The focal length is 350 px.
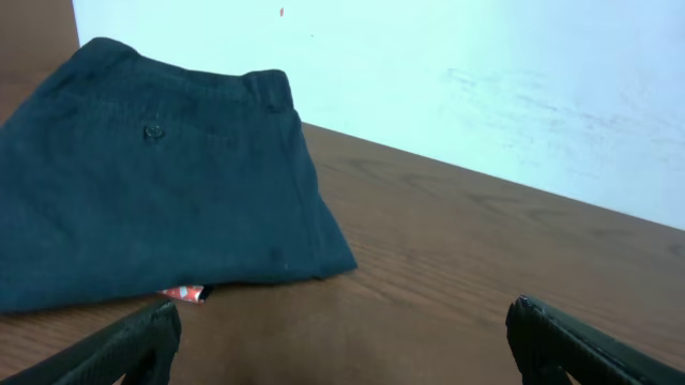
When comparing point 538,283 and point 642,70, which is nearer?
point 538,283

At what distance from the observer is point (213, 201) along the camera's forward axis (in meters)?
0.289

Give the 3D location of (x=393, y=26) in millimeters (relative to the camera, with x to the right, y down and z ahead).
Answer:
(73, -252, 522)

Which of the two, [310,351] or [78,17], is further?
[78,17]

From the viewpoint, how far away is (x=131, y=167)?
27.0 centimetres

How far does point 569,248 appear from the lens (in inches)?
18.75

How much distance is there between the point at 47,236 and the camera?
21.9 centimetres

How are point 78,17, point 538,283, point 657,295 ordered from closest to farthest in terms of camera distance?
point 538,283 < point 657,295 < point 78,17

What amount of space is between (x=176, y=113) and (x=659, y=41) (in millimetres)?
637

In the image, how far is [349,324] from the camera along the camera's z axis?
291mm

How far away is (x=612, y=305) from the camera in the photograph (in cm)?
39.6

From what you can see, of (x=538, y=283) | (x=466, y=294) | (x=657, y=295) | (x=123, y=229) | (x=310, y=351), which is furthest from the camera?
(x=657, y=295)

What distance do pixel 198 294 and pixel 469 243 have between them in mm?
315

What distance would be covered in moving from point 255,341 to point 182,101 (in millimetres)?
234

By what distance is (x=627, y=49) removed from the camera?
494mm

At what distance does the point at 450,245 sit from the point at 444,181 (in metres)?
0.166

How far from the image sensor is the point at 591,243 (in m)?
0.505

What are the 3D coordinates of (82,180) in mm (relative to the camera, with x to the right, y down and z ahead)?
(-187, -9, 246)

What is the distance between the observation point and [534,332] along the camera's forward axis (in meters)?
0.081

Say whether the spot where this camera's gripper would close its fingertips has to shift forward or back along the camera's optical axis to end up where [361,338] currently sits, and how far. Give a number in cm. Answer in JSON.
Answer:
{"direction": "forward", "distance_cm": 18.8}

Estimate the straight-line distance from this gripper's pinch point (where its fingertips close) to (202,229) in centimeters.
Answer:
20.6

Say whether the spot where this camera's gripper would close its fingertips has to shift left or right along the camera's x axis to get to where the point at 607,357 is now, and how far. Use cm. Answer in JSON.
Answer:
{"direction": "right", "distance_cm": 4.9}

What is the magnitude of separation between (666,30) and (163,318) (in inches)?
26.60

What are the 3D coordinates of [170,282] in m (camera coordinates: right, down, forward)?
(-0.126, 0.065, 0.249)

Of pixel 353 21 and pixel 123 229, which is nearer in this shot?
pixel 123 229

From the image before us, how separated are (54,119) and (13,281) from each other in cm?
12.3

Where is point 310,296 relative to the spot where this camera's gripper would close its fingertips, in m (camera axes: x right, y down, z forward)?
(-0.029, 0.058, 0.211)
